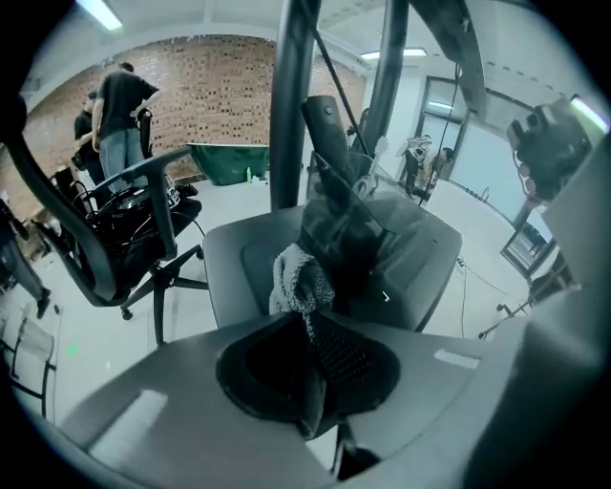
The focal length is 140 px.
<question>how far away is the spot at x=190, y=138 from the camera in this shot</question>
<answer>About 159.1 centimeters</answer>
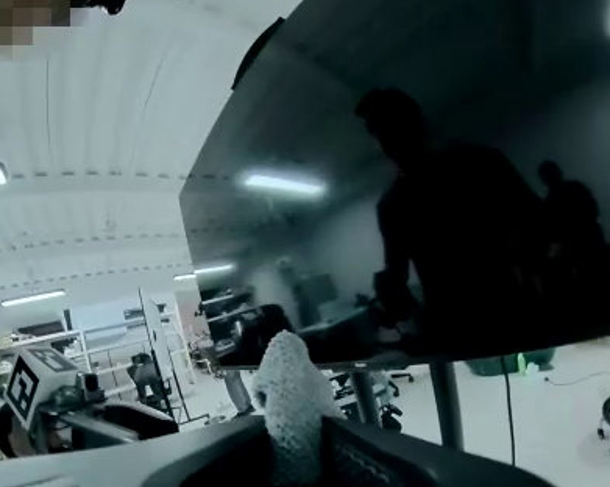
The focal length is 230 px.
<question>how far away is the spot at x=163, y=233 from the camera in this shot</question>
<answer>About 343.8 centimeters</answer>
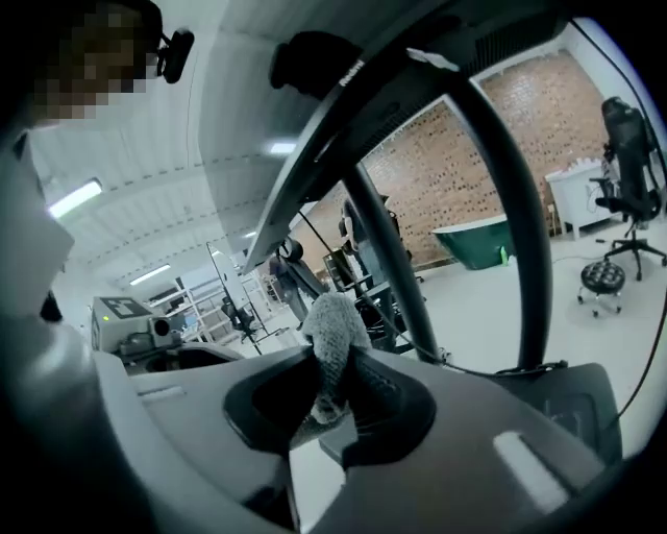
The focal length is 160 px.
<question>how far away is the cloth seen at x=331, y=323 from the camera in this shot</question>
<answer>About 9.5 centimeters</answer>
